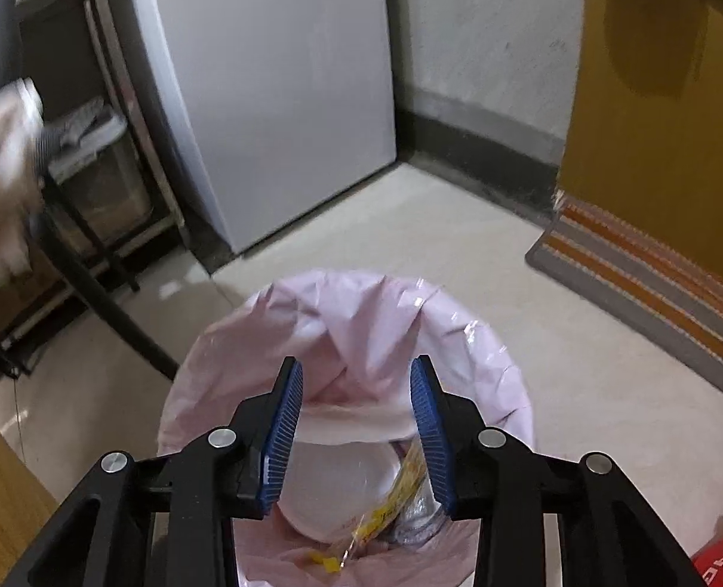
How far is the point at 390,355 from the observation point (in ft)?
1.115

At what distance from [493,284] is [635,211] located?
0.345 metres

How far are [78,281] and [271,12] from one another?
0.558m

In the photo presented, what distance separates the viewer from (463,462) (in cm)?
7.4

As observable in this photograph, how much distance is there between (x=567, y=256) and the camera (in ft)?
2.239

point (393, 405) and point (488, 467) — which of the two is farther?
point (393, 405)

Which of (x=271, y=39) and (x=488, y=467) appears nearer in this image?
(x=488, y=467)

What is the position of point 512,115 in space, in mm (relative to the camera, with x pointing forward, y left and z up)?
(708, -342, 396)

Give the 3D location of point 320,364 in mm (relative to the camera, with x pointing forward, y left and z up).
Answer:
(356, 40, -70)

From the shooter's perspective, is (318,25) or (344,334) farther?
(318,25)

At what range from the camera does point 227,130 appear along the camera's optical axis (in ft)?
1.897

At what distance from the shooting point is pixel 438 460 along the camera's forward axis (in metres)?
0.082

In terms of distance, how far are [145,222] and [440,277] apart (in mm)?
661

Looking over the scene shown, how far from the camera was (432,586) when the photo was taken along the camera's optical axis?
0.524 feet

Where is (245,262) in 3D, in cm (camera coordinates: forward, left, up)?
(76.8, 25.0, 6.7)

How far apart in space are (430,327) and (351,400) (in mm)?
146

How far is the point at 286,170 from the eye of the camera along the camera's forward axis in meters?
0.723

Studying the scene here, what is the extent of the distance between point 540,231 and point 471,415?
78.0 cm

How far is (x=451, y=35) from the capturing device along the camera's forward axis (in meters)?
0.673

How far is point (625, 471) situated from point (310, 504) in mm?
454

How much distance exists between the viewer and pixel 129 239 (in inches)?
27.87

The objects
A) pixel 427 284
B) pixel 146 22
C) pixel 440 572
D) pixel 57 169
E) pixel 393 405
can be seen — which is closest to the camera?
pixel 440 572

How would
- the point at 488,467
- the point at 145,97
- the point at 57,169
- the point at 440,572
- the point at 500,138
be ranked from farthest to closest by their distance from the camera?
1. the point at 500,138
2. the point at 145,97
3. the point at 57,169
4. the point at 440,572
5. the point at 488,467
